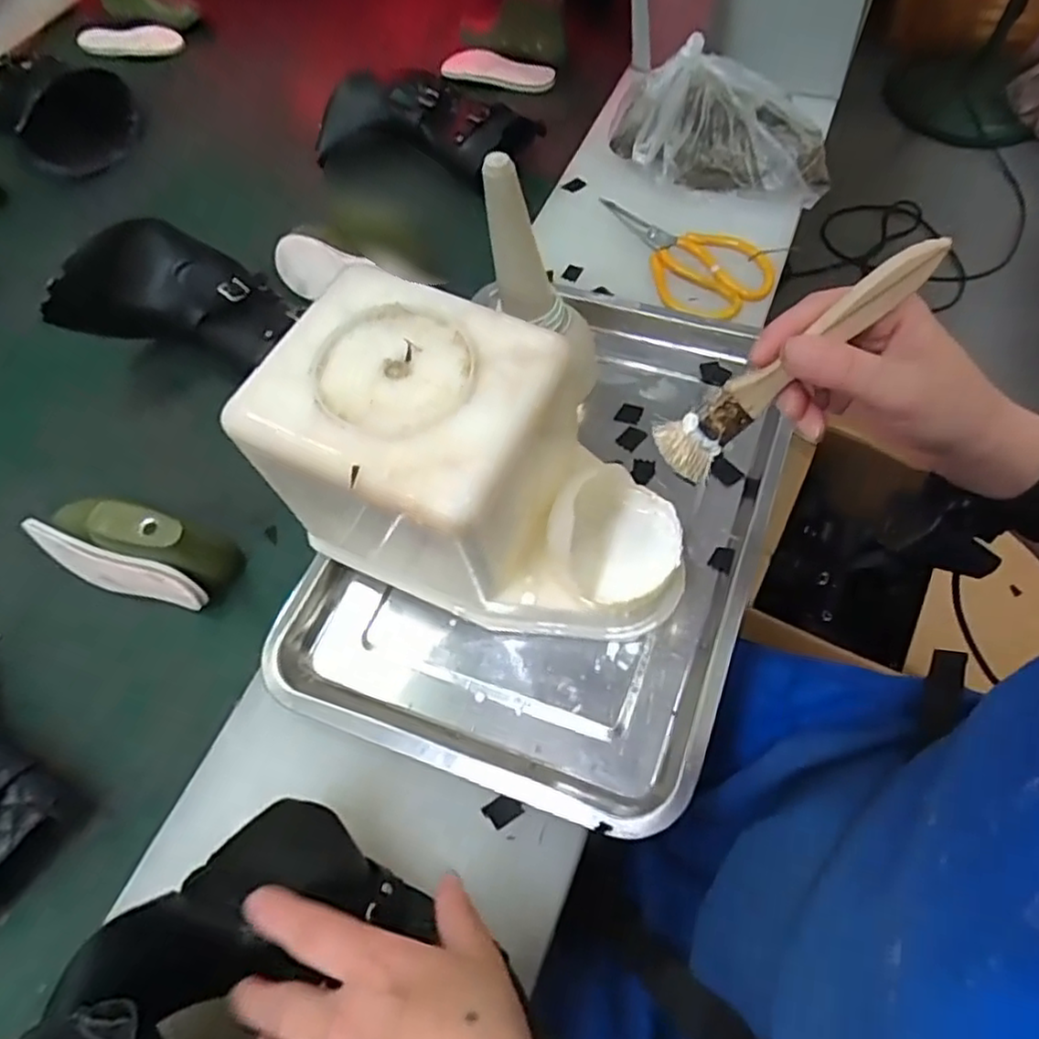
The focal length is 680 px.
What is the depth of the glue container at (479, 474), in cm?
41.5
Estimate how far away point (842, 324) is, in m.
0.281
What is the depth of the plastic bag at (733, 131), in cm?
65.0
